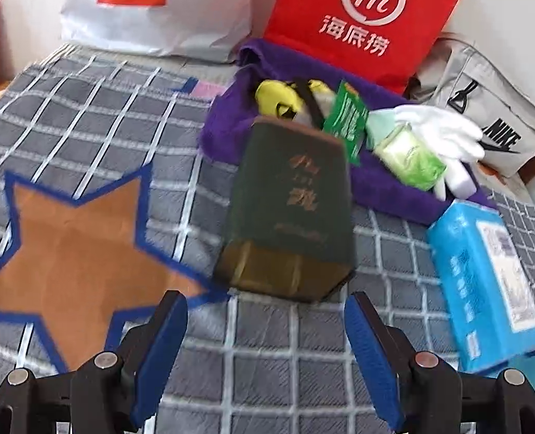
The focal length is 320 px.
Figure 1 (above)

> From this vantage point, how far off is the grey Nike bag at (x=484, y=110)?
413 mm
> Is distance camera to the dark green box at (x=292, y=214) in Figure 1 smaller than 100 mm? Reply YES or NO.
NO
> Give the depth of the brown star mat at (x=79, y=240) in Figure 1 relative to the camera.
192 mm
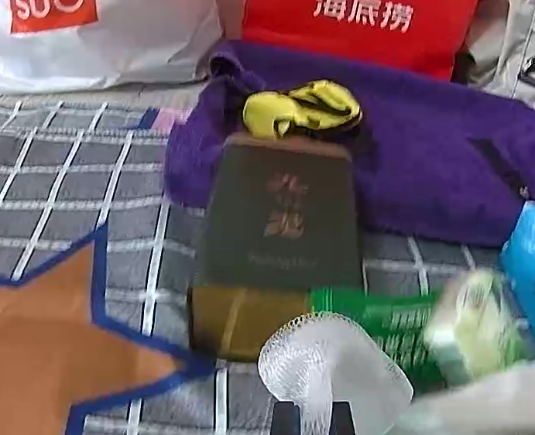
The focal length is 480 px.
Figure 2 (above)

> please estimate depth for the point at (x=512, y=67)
468 mm
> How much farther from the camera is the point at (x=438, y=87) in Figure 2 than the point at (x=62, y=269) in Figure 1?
289 mm
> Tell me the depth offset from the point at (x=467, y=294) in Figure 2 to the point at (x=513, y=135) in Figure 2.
237 mm
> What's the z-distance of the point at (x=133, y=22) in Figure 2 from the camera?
371 mm
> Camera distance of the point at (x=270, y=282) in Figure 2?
203 mm
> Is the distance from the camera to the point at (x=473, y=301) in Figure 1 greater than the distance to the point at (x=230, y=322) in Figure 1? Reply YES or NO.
YES
